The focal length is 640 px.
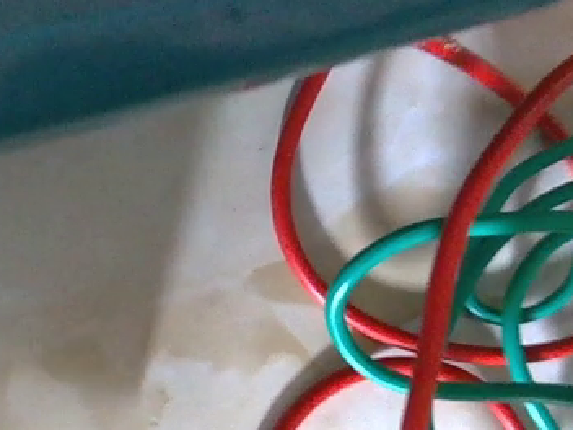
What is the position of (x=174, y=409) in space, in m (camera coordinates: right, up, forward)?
(-0.018, -0.032, 0.102)

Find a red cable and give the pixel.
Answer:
(435, 297)

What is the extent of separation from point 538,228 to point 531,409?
40 millimetres

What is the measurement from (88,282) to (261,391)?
0.111 feet

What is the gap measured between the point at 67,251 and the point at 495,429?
0.08 meters

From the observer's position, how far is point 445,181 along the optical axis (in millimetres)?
116

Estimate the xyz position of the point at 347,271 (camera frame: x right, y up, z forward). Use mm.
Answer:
(9, -9, 97)

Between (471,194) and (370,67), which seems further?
(370,67)

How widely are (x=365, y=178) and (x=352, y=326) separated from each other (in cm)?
2.5

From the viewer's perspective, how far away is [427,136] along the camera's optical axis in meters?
0.12

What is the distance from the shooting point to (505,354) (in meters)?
0.11

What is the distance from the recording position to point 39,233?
0.10 metres

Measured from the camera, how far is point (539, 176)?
0.12 meters

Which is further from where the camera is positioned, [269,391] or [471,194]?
[269,391]

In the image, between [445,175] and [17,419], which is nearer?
[17,419]

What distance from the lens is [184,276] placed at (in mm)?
103

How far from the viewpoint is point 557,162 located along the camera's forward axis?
4.78 inches

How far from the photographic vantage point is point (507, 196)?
108 mm
